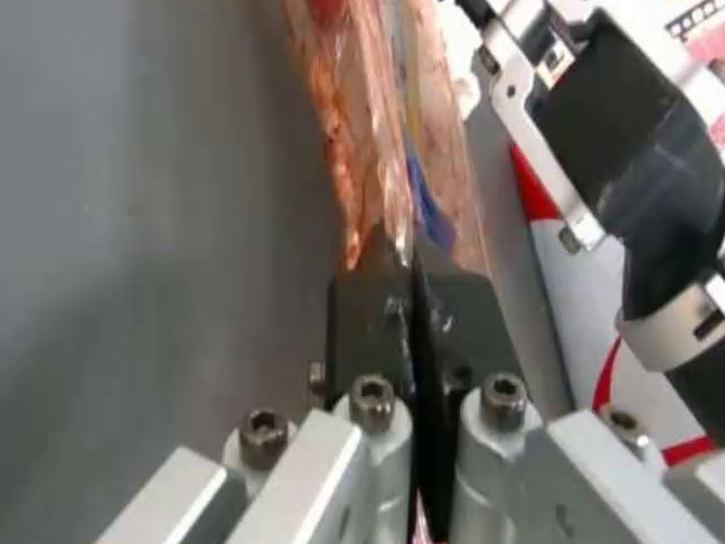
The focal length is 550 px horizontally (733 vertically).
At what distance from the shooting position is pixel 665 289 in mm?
127

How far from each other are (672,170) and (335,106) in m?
0.079

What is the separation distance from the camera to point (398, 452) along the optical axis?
9.3 centimetres

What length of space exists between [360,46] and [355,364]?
0.066 meters

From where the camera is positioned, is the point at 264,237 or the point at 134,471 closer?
the point at 134,471

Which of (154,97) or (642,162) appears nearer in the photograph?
(642,162)

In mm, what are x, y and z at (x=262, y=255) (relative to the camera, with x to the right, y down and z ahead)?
(-27, -3, 148)

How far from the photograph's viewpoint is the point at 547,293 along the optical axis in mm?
390

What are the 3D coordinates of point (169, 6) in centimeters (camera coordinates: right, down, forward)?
(-5.3, -5.5, 14.7)

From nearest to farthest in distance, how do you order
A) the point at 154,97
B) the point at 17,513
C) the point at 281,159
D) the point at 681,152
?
the point at 17,513, the point at 681,152, the point at 154,97, the point at 281,159

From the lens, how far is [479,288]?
0.397 feet

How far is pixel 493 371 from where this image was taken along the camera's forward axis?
104mm

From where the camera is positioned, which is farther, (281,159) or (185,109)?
(281,159)

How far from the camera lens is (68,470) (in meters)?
0.091

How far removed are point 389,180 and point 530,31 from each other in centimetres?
4.4

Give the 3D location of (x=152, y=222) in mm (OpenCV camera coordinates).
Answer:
(-47, -8, 121)

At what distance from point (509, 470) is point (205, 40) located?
12.1 cm

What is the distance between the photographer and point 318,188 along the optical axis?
183 mm

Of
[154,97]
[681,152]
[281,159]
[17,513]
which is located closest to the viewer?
[17,513]

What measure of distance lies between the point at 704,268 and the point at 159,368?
0.117m

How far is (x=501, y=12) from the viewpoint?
0.137 m

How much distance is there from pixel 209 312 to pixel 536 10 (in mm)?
95

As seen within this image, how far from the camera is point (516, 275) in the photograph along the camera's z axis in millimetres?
352
